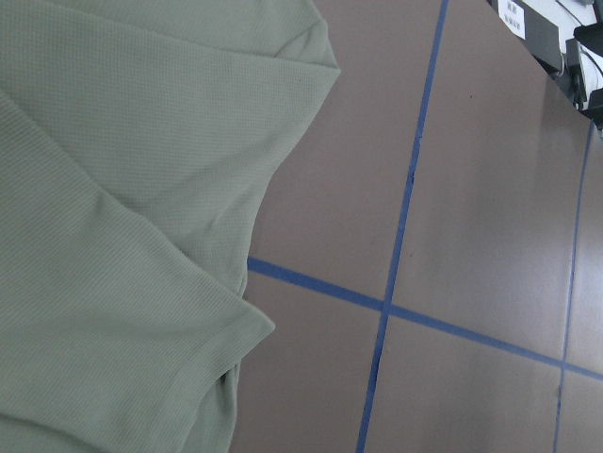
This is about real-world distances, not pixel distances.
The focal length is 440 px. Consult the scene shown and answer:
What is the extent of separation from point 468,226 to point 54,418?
42.5 centimetres

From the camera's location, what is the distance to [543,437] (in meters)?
0.590

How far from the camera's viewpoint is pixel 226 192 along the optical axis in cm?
28.9

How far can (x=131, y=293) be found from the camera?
254 mm

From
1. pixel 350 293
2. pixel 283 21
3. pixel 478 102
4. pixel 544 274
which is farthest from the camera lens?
pixel 544 274

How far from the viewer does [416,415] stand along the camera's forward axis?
0.422 m

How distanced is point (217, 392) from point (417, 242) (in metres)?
0.242

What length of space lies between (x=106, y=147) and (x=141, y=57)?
0.202 feet

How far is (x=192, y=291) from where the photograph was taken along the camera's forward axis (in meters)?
0.272

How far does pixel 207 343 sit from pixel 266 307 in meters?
0.051

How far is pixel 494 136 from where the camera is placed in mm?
535

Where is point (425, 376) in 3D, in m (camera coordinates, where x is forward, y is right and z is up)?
(0.432, 0.122, -0.145)

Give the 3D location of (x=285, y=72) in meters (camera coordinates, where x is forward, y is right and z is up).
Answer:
(0.326, -0.012, 0.116)

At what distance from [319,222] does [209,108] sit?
4.86 inches

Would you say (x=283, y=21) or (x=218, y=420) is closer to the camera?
(x=218, y=420)

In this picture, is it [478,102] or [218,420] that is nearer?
[218,420]

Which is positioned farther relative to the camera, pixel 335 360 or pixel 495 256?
pixel 495 256

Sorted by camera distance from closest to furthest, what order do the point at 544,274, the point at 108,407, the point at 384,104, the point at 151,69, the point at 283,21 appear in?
the point at 108,407 → the point at 151,69 → the point at 283,21 → the point at 384,104 → the point at 544,274

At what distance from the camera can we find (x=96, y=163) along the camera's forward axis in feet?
0.812

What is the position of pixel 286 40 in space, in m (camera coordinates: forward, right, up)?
(0.340, -0.012, 0.146)

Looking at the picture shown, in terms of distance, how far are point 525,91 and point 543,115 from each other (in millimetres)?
57

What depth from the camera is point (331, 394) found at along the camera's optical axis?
1.164ft

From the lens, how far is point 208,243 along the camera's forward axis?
0.932 ft
